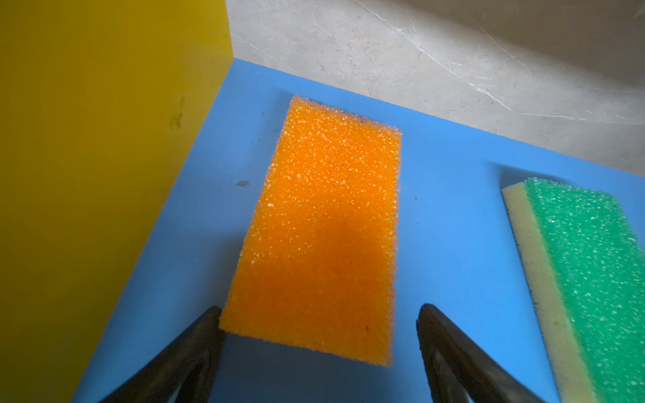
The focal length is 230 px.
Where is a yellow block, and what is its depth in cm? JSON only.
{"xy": [113, 72], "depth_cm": 7.0}
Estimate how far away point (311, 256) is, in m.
0.10
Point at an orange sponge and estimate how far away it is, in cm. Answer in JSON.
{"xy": [312, 297], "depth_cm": 9.2}
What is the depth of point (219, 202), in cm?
11.9
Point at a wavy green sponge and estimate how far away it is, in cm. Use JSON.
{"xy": [583, 255], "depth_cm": 12.6}
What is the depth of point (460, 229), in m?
0.14
